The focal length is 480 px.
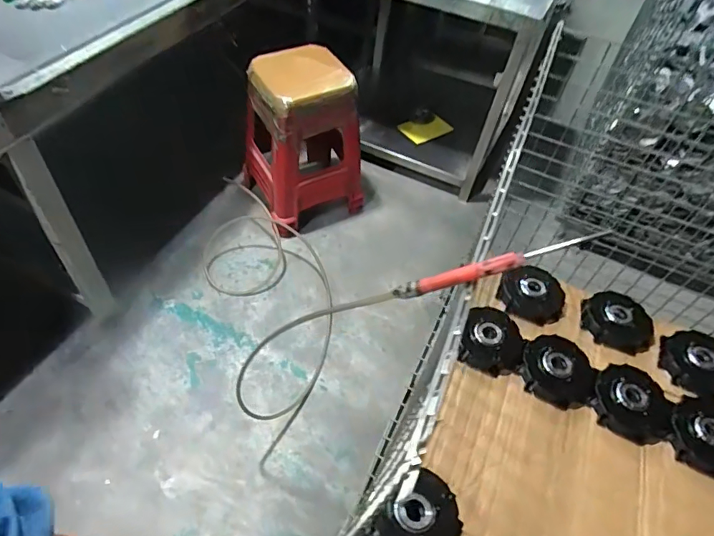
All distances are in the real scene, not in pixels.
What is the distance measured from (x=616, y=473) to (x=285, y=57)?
1.46m

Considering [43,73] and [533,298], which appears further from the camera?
[533,298]

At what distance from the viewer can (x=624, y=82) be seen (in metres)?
1.43

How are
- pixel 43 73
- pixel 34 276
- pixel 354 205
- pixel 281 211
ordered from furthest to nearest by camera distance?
pixel 354 205 → pixel 281 211 → pixel 34 276 → pixel 43 73

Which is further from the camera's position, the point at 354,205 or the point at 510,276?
the point at 354,205

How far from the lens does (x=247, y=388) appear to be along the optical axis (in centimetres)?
138.7

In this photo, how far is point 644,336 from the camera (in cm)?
134.4

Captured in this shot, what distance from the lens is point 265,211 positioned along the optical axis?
159.5 centimetres

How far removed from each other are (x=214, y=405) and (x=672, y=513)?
114.0 centimetres

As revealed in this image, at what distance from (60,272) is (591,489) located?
5.006 feet

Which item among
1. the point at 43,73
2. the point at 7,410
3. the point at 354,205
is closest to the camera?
the point at 43,73

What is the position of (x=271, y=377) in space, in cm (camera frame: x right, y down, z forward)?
(-26.0, 33.0, 141.7)

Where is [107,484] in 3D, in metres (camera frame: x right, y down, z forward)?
(-0.633, 0.549, 1.173)

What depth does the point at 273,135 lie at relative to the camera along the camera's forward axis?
4.813 ft

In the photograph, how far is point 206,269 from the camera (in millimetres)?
1584

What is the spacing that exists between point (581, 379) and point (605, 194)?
65.4cm

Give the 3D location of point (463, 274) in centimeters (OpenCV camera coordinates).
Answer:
(12.1, 0.7, 55.2)

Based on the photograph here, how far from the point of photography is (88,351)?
4.450ft

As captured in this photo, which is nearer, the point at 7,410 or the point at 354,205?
the point at 7,410

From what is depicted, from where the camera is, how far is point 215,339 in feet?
4.79

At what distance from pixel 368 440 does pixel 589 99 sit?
1023 millimetres

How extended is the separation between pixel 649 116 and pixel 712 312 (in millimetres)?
576

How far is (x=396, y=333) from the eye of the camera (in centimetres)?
161.0
